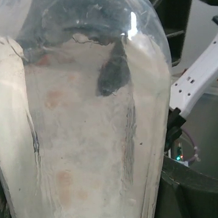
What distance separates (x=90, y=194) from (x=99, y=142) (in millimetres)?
21

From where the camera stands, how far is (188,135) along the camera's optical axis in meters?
0.66

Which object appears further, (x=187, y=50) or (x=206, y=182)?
(x=187, y=50)

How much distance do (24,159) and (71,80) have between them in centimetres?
3.1

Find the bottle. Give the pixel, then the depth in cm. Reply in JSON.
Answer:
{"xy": [76, 113], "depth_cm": 7.4}

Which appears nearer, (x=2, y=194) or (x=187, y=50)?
(x=2, y=194)

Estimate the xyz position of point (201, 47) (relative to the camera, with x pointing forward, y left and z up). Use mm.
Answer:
(760, -279, 187)

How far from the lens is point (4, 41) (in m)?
0.07

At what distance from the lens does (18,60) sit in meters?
0.07

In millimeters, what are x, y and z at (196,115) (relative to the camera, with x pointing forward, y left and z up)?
(730, -252, -18)

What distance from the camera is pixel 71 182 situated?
8.3 cm

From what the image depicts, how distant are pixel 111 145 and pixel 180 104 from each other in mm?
444

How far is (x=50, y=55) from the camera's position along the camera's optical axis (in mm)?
67

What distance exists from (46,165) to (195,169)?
0.58 m

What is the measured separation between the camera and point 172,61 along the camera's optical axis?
0.606 ft

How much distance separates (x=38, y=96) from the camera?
7.0 centimetres

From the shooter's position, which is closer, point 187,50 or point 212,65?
point 212,65

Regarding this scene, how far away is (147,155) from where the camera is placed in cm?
8.1
